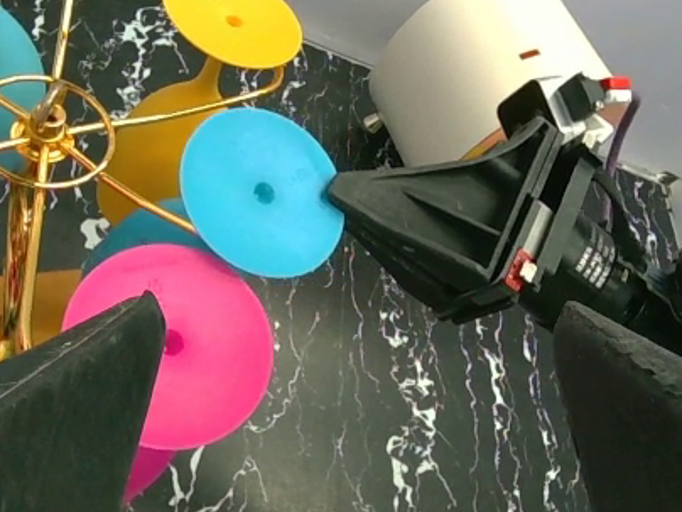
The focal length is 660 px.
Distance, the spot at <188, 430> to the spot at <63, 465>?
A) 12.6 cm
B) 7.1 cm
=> A
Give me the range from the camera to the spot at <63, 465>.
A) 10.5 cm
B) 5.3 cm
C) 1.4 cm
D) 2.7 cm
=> A
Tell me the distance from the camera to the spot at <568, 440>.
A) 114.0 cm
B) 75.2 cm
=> B
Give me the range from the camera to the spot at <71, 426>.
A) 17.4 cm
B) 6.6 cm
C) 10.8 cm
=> C
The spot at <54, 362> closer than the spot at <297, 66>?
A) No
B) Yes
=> B
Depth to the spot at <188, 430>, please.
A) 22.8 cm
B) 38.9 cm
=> A
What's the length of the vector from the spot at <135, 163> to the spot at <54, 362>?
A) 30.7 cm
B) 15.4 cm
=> A
